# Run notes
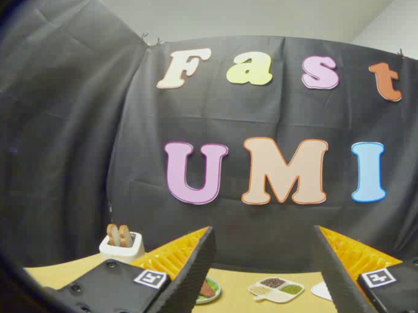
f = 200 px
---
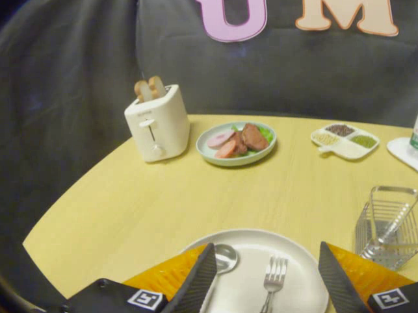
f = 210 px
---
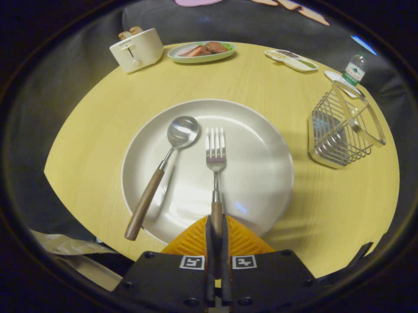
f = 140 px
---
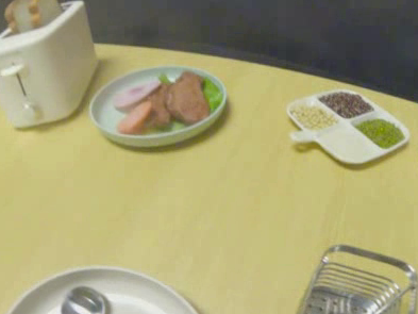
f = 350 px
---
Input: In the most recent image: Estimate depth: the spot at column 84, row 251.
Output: approx. 13.6 inches
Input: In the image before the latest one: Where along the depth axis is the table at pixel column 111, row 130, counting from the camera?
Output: approx. 9.7 inches
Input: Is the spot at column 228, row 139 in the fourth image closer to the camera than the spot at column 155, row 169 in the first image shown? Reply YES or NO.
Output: YES
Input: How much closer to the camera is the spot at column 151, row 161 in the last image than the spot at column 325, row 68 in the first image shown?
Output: 11.4 inches
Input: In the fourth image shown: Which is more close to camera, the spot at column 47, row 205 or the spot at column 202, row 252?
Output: the spot at column 202, row 252
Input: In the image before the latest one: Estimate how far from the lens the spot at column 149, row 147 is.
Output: approx. 7.8 inches
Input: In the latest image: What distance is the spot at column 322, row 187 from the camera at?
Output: approx. 15.6 inches
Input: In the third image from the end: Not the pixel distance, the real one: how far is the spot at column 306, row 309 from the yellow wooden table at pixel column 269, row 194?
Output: approx. 9.7 inches
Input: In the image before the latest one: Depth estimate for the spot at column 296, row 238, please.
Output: approx. 5.3 inches
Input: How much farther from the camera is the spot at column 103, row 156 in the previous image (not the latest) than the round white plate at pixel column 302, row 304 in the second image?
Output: 1.9 inches
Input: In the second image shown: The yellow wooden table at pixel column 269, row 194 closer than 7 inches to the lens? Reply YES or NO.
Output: NO
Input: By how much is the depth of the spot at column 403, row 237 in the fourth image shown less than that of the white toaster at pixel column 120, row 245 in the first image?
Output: 8.2 inches
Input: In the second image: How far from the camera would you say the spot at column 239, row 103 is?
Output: approx. 30.9 inches
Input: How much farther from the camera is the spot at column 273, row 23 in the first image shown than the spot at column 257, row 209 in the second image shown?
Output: 50.9 inches
